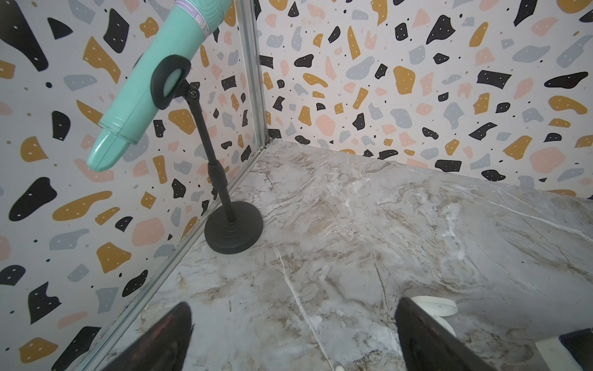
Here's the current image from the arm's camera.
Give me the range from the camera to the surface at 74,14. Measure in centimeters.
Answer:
approx. 23.6 cm
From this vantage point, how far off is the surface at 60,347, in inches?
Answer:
approx. 11.5 in
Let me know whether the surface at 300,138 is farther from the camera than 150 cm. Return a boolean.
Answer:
false
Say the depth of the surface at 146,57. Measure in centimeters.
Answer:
approx. 19.4 cm
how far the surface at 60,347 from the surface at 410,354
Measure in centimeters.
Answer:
approx. 45.5 cm
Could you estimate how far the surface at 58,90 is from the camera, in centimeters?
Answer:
approx. 23.8 cm
